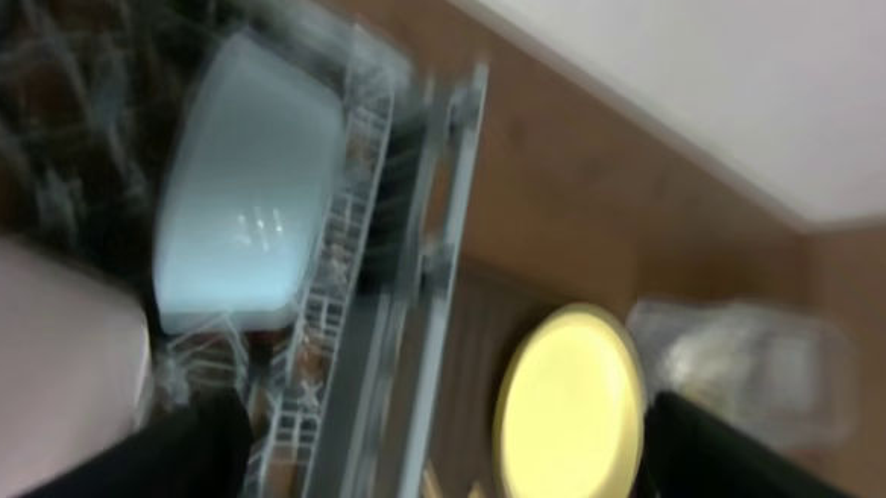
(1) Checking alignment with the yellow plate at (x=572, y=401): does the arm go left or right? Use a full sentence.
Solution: Relative to my fingers, the yellow plate at (x=572, y=401) is on my right.
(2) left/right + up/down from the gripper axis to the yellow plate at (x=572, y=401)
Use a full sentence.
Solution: The sideways and vertical offset from the gripper's axis to the yellow plate at (x=572, y=401) is 4.4 in right and 10.0 in down.
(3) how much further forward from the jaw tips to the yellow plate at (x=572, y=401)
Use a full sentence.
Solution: Along the tool axis, the yellow plate at (x=572, y=401) sits beyond the tool tip by 10.2 in.
